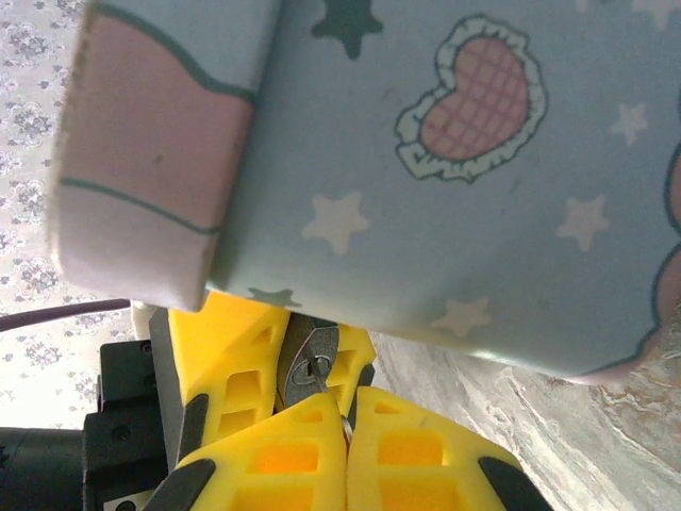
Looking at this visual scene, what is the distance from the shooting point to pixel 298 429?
7.3 cm

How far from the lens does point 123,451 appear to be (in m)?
0.138

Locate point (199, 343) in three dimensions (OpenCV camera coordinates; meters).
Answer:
(-0.036, 0.022, 0.105)

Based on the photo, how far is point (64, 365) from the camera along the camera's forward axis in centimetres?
63.0

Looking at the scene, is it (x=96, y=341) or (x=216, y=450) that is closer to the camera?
(x=216, y=450)

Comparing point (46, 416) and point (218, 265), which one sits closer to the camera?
point (218, 265)

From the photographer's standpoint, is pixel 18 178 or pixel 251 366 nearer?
pixel 251 366

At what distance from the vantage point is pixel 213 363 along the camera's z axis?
101mm

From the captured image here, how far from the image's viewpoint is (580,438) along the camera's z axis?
0.117 metres

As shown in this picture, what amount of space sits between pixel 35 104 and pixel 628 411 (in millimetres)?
786

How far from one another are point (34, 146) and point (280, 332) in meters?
0.703

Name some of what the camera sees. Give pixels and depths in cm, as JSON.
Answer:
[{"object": "key", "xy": [309, 369], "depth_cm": 11.1}]

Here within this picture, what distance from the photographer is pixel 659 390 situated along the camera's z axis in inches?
3.66

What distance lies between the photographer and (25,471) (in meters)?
0.179

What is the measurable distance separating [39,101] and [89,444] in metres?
0.676

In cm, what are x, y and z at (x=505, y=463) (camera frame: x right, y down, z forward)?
(2.5, 3.1, 6.2)

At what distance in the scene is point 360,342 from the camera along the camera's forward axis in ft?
0.407

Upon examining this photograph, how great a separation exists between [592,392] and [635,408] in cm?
1.4
